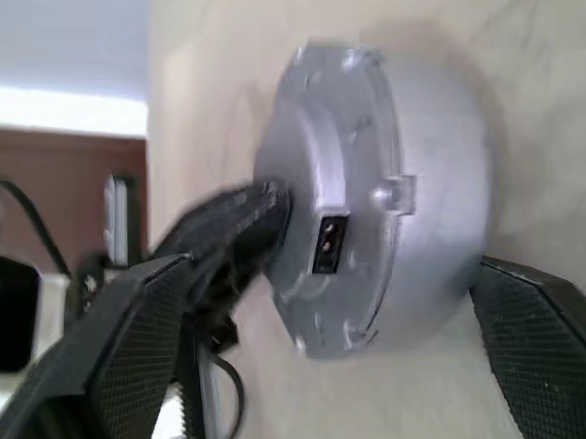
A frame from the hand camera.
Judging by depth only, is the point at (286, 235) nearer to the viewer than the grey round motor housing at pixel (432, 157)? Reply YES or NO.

NO

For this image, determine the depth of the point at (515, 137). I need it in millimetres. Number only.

97

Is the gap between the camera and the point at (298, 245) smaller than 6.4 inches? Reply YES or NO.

YES

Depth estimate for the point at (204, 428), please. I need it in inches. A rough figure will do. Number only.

6

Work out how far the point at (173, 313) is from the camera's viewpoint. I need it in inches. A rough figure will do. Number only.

3

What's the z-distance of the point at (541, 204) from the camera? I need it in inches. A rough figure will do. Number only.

4

